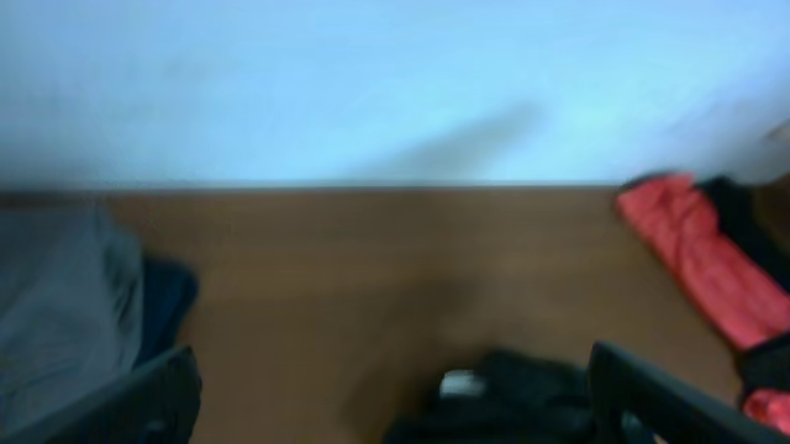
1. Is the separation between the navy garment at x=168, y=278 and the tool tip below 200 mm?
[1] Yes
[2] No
2
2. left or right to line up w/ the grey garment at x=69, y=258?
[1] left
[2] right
1
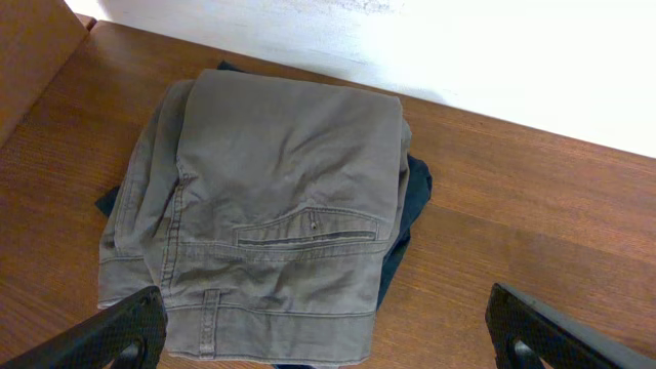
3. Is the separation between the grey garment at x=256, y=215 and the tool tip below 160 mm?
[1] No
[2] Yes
1
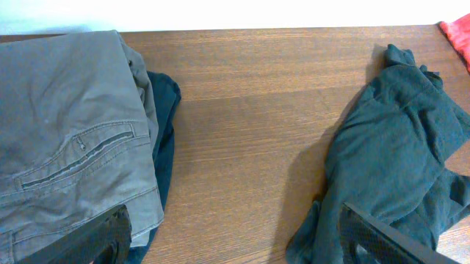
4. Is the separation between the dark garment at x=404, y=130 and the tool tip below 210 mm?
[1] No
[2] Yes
1
